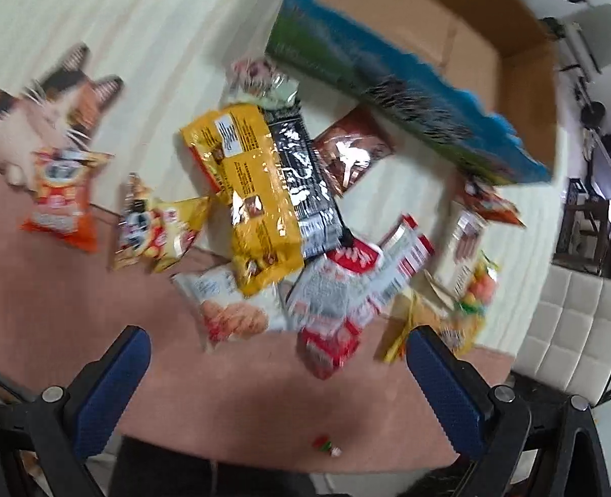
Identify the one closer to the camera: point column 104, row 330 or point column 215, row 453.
point column 104, row 330
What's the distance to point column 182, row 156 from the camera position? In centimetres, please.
~29.0 centimetres
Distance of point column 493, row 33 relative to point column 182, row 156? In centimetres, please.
~45.1 centimetres
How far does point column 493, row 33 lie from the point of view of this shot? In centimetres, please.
~30.0 centimetres
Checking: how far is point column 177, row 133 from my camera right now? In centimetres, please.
~28.5 centimetres
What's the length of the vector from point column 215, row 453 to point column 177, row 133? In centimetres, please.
~40.2 centimetres
